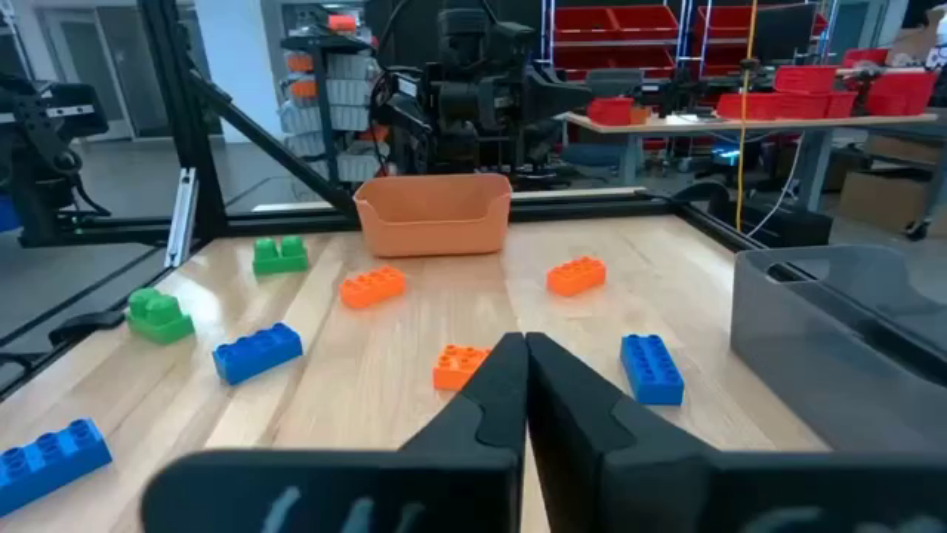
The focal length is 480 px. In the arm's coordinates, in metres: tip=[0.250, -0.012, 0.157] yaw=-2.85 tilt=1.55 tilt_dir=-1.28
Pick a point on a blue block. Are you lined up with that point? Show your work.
Blue block: pixel (45, 465)
Where the gripper would land if lowered straight down: below the image
Error right in the image ≈ -0.272 m
Error up in the image ≈ 0.126 m
Image right, in the arm's axes = (cos(yaw), sin(yaw)) = (cos(-2.85), sin(-2.85)) = (-0.958, -0.287)
Image up, in the arm's axes = (-sin(yaw), cos(yaw)) = (0.287, -0.958)
Move = error right · image right + error up · image up = -0.272 · (-0.958, -0.287) + 0.126 · (0.287, -0.958) = (0.297, -0.043) m
Target = tip + move = (0.250, -0.012) + (0.297, -0.043) = (0.547, -0.055) m
Distance to move = √(0.297² + (-0.043)²) = 0.300 m
Lined up (within 0.02 m)? 0.300 ≥ 0.02, so no
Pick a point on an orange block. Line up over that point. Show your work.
Orange block: pixel (577, 274)
Where the gripper would land if lowered straight down: below the image
Error right in the image ≈ 0.092 m
Error up in the image ≈ 0.382 m
Image right, in the arm's axes = (cos(yaw), sin(yaw)) = (cos(-2.85), sin(-2.85)) = (-0.958, -0.287)
Image up, in the arm's axes = (-sin(yaw), cos(yaw)) = (0.287, -0.958)
Move = error right · image right + error up · image up = 0.092 · (-0.958, -0.287) + 0.382 · (0.287, -0.958) = (0.021, -0.392) m
Target = tip + move = (0.250, -0.012) + (0.021, -0.392) = (0.271, -0.404) m
Distance to move = √(0.021² + (-0.392)²) = 0.393 m
Lined up before moving (within 0.02 m)? 0.393 ≥ 0.02, so no
